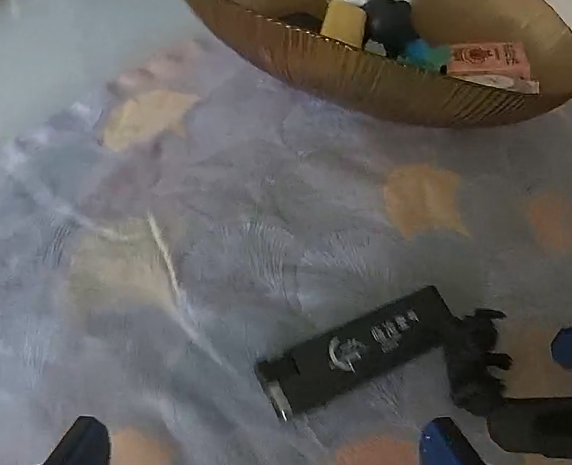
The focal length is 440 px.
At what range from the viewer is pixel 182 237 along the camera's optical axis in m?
0.181

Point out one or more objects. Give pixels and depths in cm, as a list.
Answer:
- brown ribbed bowl [287,31]: 15.9 cm

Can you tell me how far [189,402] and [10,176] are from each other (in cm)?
14.1

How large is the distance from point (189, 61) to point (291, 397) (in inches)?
7.94

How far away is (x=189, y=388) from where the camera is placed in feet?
0.483

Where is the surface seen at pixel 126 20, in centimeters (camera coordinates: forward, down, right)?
(27.8, -15.7, -11.0)

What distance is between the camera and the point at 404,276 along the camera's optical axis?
0.188m

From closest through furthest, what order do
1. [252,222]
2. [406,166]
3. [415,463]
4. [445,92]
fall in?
[415,463] < [445,92] < [252,222] < [406,166]

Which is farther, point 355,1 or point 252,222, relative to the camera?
point 355,1

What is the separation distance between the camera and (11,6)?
0.953ft

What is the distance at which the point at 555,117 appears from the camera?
293mm

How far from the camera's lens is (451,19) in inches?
12.08

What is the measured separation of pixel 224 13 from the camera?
0.172 metres

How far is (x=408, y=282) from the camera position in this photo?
0.611ft

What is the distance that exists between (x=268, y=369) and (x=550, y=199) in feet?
0.668

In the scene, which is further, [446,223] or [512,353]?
[446,223]

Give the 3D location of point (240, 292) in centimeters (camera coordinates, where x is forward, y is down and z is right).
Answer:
(17.1, 2.3, -1.8)

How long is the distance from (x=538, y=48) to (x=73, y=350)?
327 mm
